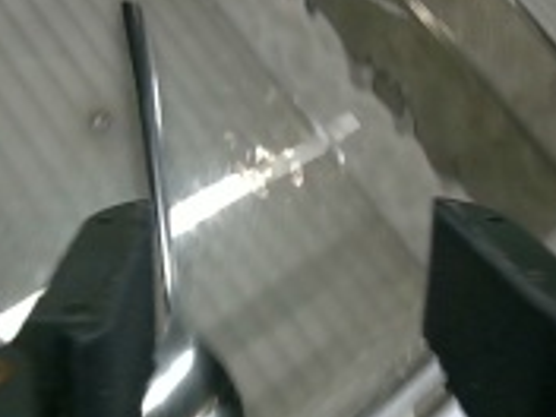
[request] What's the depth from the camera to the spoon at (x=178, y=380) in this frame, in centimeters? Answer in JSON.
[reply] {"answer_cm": 21.3}
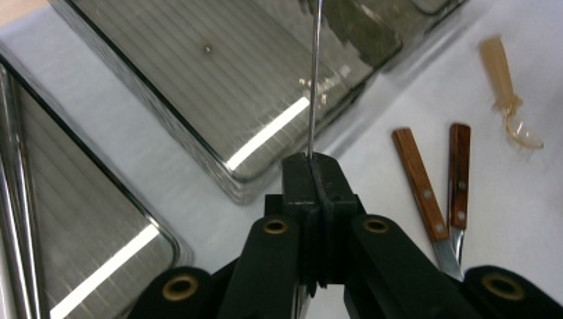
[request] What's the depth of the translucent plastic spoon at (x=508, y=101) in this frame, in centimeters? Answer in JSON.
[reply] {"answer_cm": 29.3}
